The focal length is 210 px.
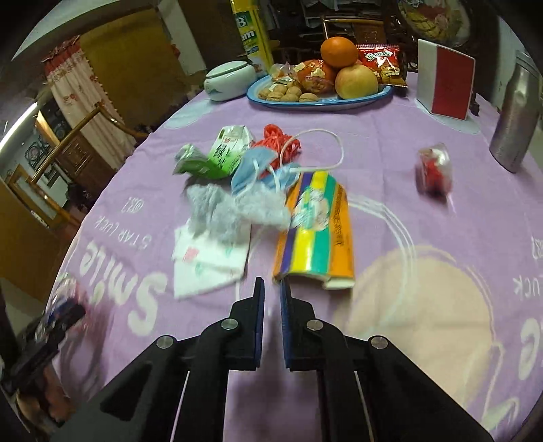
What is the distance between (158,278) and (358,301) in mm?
194

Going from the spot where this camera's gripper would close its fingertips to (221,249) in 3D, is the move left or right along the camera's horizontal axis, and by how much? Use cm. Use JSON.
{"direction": "left", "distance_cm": 4.9}

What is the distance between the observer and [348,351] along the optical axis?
0.201ft

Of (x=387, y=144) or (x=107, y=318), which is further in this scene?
(x=387, y=144)

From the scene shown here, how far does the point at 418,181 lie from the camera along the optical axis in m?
0.19

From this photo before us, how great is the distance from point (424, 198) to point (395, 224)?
0.05 m

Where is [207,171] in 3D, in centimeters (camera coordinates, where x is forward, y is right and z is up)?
(23.6, -7.8, 7.2)

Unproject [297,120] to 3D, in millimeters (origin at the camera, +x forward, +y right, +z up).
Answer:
(300, 40, 177)

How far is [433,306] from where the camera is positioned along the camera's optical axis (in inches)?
4.72

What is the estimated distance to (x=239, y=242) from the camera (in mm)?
192

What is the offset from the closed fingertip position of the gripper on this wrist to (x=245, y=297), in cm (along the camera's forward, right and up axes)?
(3.6, -2.3, -1.7)

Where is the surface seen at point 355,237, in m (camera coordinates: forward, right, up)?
(0.171, 0.071, -0.005)

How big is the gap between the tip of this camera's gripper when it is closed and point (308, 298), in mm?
38

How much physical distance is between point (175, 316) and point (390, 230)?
0.21 metres

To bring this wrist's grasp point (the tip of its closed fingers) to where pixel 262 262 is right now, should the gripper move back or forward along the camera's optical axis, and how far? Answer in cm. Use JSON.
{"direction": "forward", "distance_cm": 5.0}

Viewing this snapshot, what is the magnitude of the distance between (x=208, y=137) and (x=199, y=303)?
0.959 ft

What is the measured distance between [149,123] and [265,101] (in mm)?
1930

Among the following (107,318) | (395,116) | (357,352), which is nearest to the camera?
(357,352)

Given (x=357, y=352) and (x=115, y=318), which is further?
(x=115, y=318)

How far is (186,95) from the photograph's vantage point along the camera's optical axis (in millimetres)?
1821

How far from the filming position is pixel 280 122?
307mm

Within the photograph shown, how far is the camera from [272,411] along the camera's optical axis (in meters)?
0.11

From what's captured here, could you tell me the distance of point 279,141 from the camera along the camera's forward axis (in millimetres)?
217

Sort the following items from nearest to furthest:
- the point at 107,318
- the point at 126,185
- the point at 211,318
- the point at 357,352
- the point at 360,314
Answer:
the point at 357,352 → the point at 360,314 → the point at 211,318 → the point at 107,318 → the point at 126,185

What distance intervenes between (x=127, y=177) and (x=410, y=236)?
1.567 ft

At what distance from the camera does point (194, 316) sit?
0.541 feet

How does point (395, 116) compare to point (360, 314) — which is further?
point (395, 116)
